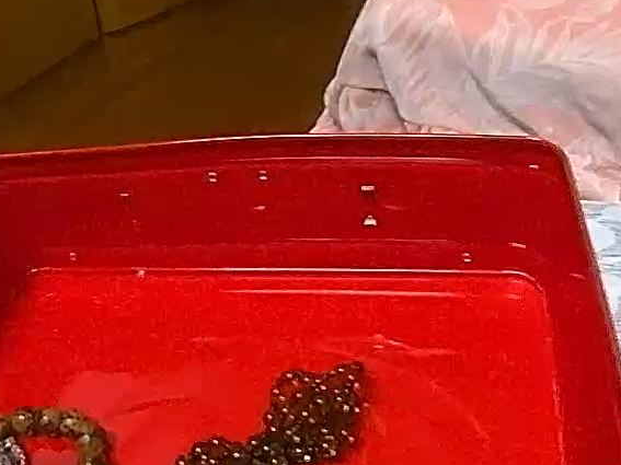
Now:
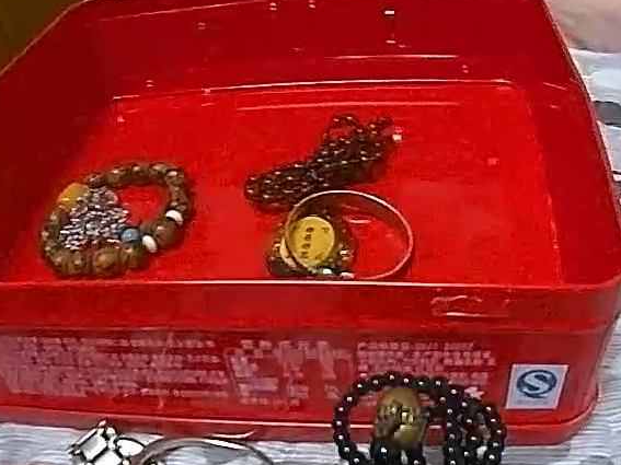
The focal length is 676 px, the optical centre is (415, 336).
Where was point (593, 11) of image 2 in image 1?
[618, 96]
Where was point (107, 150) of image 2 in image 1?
[22, 358]
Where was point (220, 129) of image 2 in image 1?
[153, 343]
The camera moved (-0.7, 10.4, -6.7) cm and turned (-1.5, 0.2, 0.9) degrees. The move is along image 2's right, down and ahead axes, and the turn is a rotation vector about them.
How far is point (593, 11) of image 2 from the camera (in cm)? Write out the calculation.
In image 1: (618, 96)
Lens distortion: too large to triangulate
Depth ≈ 64.6 cm
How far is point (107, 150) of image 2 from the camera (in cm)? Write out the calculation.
In image 1: (22, 358)
Lens distortion: too large to triangulate
Depth ≈ 32.2 cm
